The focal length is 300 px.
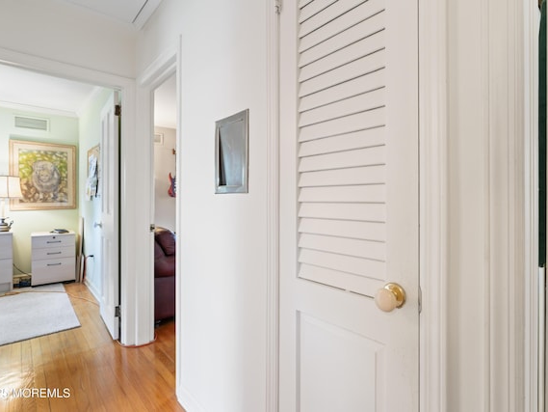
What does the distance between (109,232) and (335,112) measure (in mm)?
2502

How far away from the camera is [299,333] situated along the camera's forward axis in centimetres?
103

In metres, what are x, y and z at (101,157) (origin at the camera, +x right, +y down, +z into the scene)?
(-1.76, -0.49, 3.12)

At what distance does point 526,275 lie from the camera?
56 cm

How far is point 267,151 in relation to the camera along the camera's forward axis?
115cm

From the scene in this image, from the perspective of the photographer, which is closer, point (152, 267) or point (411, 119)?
point (411, 119)

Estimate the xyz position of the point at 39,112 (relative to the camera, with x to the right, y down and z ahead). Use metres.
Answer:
(-3.36, -1.35, 4.42)

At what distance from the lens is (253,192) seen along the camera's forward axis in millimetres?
1234

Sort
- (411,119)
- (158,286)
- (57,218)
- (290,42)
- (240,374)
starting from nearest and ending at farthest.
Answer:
(411,119), (290,42), (240,374), (158,286), (57,218)

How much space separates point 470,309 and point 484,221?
0.61 feet

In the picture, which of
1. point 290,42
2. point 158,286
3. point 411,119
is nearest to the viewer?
point 411,119

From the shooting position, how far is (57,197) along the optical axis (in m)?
4.53

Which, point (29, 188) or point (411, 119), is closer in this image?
point (411, 119)

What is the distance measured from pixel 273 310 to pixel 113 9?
95.1 inches

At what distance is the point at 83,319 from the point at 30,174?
252 centimetres

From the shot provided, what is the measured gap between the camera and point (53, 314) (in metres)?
3.20

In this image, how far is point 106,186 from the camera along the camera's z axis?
2.84 metres

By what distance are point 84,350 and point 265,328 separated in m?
2.06

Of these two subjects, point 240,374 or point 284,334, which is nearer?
point 284,334

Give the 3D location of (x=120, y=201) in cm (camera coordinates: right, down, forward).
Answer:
(-126, -4, 252)

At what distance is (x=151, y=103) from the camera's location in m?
2.52

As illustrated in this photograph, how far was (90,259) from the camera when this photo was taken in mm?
4151

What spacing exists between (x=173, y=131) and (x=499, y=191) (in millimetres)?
5326
